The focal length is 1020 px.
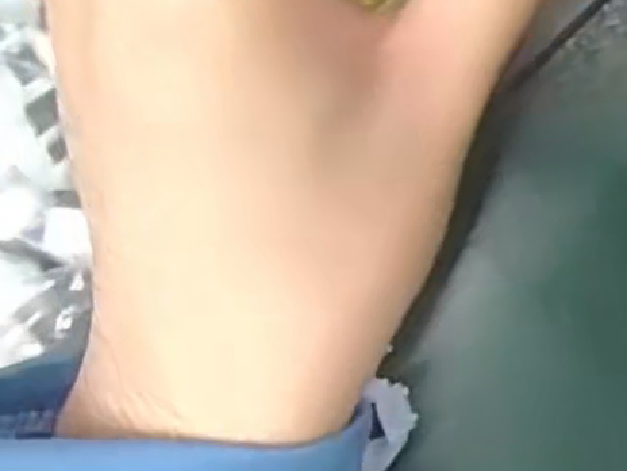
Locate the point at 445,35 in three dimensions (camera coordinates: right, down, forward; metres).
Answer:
(0.021, -0.032, 0.161)

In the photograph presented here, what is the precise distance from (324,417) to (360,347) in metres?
0.014

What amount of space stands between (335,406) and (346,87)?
59mm

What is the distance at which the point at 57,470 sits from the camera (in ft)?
0.567

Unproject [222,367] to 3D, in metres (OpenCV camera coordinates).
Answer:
(-0.014, 0.020, 0.163)

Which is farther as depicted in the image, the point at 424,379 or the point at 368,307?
the point at 424,379

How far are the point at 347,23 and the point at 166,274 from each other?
0.047 metres

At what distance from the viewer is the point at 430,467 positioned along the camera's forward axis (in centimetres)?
23.8

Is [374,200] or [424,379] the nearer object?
[374,200]

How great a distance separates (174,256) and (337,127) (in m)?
0.032

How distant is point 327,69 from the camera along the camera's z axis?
0.492 ft

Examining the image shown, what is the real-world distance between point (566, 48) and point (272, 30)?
100 mm

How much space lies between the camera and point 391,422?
0.745 feet

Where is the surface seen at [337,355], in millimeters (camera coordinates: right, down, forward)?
(4, 19, 169)

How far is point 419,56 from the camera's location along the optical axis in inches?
6.27

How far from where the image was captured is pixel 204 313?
0.160 meters

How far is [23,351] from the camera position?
22.2 cm

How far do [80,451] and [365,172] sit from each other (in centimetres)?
6.7

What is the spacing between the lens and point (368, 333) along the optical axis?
175 mm

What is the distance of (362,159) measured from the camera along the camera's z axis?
0.156 m
